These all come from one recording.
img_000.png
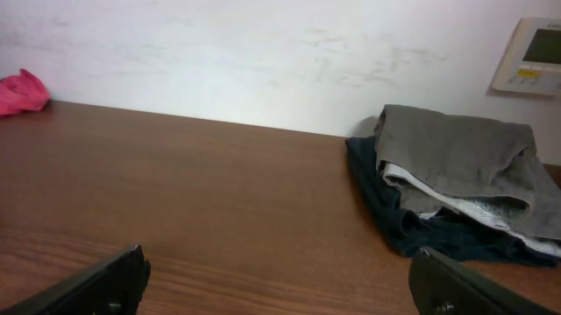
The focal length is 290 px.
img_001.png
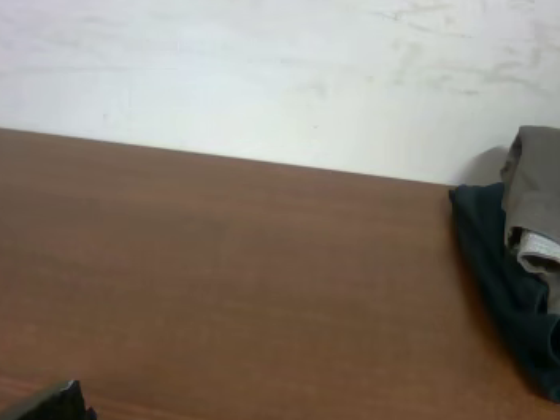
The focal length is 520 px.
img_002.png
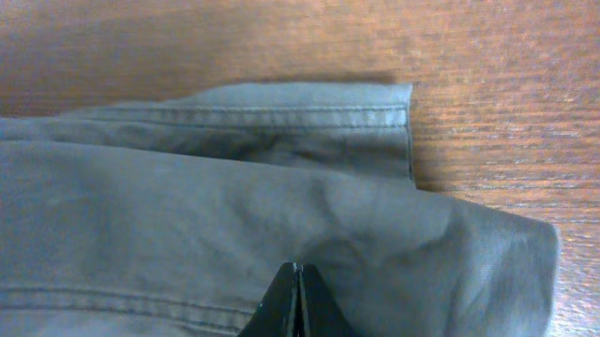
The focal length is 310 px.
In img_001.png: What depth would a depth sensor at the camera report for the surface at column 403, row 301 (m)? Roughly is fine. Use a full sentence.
As far as I can tell, the surface at column 403, row 301 is 0.40 metres from the camera.

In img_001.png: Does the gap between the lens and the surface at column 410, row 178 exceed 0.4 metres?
yes

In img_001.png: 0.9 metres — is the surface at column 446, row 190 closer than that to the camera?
yes

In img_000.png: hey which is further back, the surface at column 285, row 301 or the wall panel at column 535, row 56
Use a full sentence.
Seen from the camera, of the surface at column 285, row 301 and the wall panel at column 535, row 56 the further one is the wall panel at column 535, row 56.

